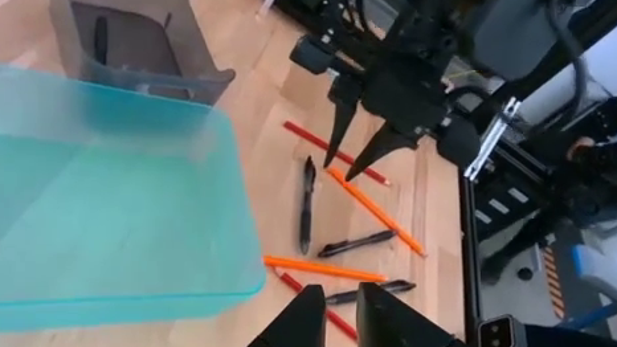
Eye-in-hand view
> With the teal bin near 58,217 as the goal, is the required motion of the pen near 309,163 to the left or to the right in the image?
left
> Assuming the teal bin near 58,217 stays put, should the pen near 309,163 be carried down or up in the picture to reach it?
down
> The pen near 309,163 is the goal; which way does the teal bin near 58,217 move relative to the camera: farther or closer?
farther
